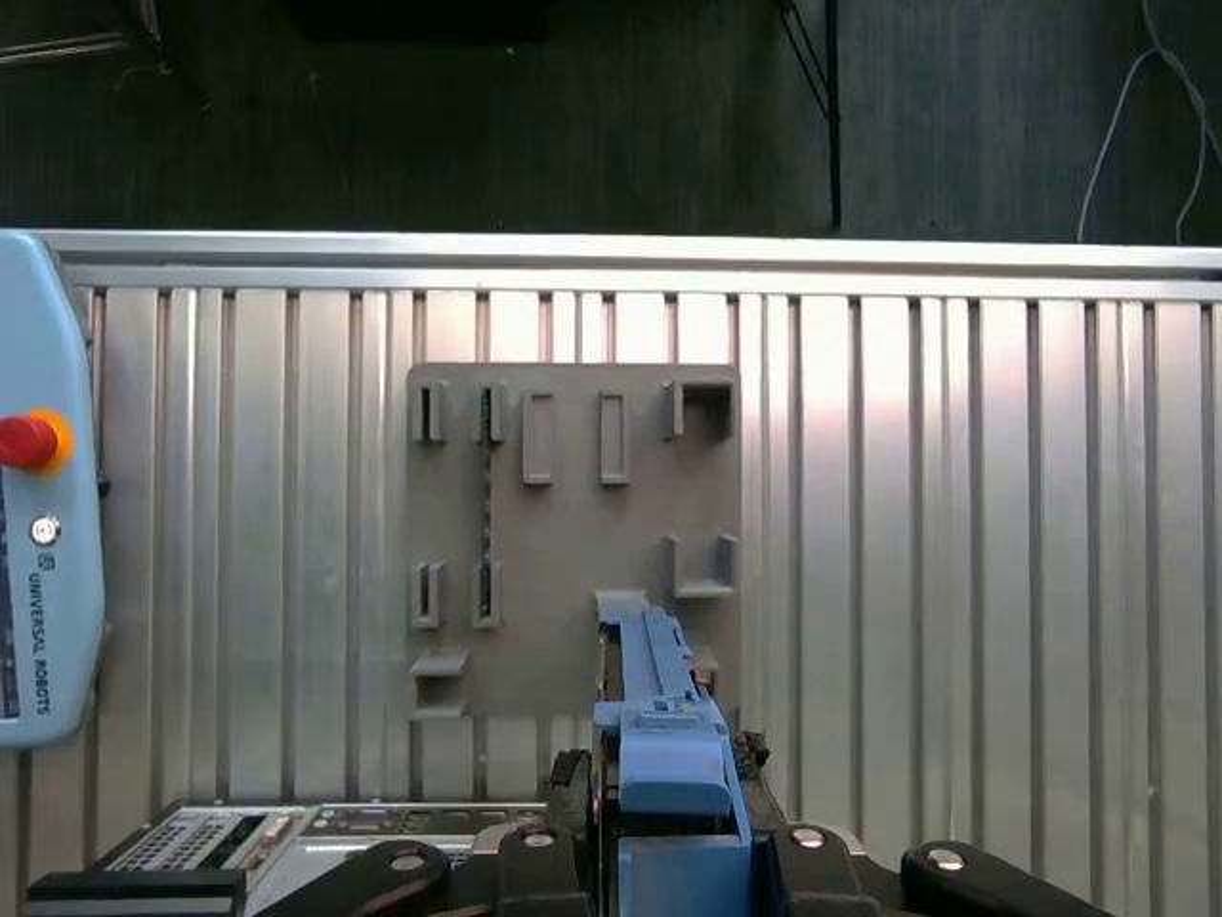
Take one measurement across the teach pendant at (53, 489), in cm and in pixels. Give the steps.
Real size ≈ 27.9 cm
Opposite edges: (53, 253), (53, 742)
Size in the image = 742 - 253 = 489 px
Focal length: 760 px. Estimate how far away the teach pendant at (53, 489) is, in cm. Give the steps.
Distance = focal length × real size / size in the image = 760 × 27.9 / 489 = 43.4 cm
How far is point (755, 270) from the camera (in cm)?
48.5
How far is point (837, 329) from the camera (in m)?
0.485
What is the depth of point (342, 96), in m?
1.291
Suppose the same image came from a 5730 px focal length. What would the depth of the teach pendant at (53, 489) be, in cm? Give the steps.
Distance = focal length × real size / size in the image = 5730 × 27.9 / 489 = 326.9 cm
